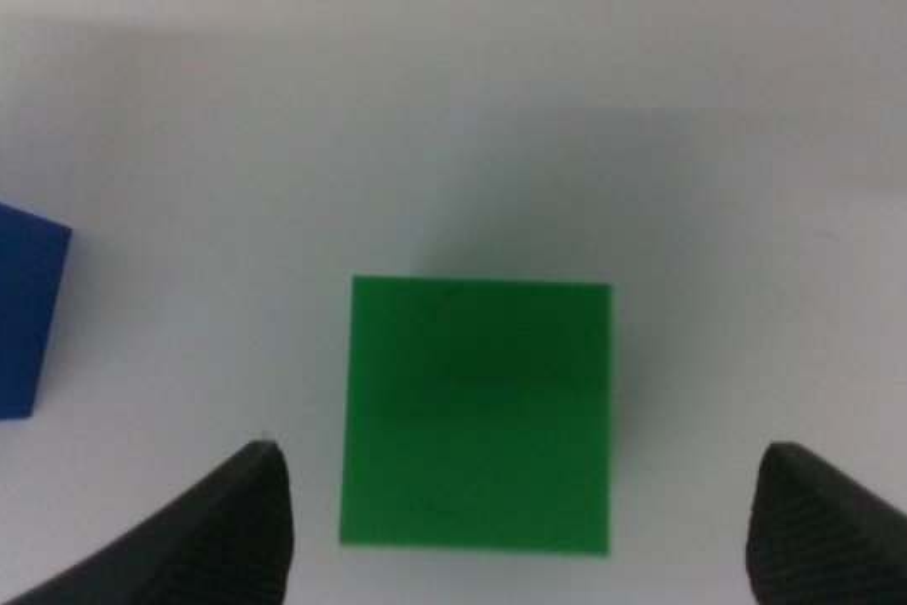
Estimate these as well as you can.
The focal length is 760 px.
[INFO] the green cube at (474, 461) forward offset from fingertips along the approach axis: 2 centimetres
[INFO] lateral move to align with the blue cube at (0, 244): left: 11 centimetres
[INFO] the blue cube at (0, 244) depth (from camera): 17 centimetres
